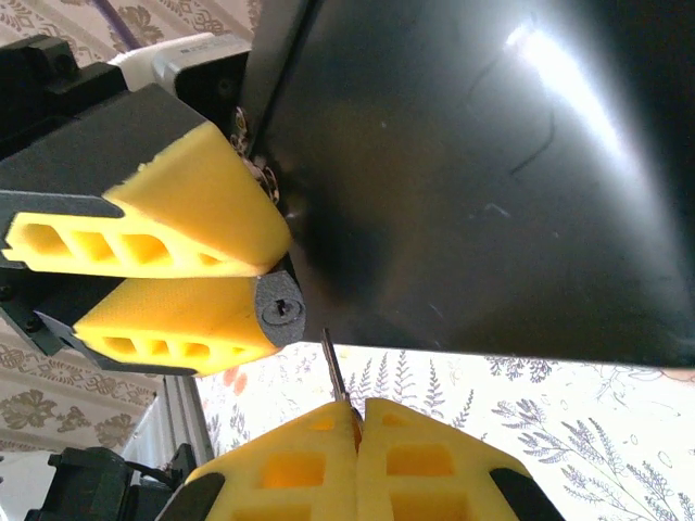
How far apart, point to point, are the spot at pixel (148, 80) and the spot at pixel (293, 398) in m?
0.323 m.

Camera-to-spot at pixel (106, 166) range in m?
0.094 m.

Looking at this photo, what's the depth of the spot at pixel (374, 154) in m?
0.089 m.

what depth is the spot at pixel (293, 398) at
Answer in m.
0.409 m.

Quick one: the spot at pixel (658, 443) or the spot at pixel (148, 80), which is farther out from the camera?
The spot at pixel (658, 443).

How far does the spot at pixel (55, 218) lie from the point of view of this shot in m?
0.092 m.

